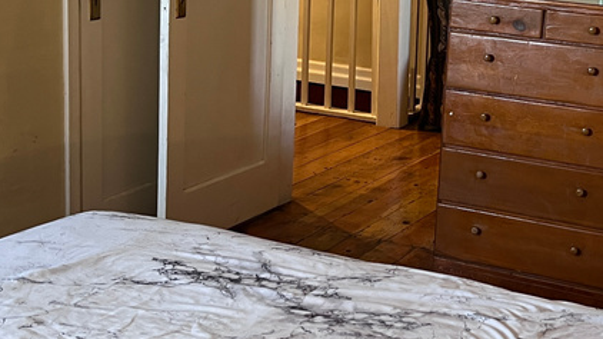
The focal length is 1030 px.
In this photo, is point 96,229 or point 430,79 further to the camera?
point 430,79

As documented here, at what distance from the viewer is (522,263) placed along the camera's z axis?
3.33 metres

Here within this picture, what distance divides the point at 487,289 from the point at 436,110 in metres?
3.89

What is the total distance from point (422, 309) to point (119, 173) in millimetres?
2114

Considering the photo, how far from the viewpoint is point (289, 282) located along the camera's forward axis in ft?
6.60

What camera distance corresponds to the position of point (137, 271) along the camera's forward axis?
2.05 meters

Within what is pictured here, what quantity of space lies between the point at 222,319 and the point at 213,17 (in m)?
2.14

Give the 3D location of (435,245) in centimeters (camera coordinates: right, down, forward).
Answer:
(45, 25, 347)

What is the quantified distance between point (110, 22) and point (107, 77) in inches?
7.7

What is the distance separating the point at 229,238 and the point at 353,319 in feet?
1.67

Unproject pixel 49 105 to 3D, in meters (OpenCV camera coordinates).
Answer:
(-0.81, -0.21, 3.44)

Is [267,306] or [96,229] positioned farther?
[96,229]

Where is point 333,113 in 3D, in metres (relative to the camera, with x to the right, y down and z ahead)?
(0.19, -0.33, 6.12)

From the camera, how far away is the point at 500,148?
3281 millimetres

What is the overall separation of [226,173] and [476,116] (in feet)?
3.81

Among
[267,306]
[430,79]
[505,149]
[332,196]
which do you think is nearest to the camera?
[267,306]

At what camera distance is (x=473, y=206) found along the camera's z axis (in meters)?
3.37

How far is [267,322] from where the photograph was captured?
181cm

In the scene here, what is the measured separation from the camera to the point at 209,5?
3752 millimetres

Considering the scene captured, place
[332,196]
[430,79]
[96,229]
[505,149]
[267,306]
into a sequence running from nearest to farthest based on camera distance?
[267,306], [96,229], [505,149], [332,196], [430,79]

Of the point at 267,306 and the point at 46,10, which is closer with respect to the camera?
the point at 267,306

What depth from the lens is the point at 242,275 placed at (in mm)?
2040

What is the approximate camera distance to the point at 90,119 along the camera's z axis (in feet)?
11.8
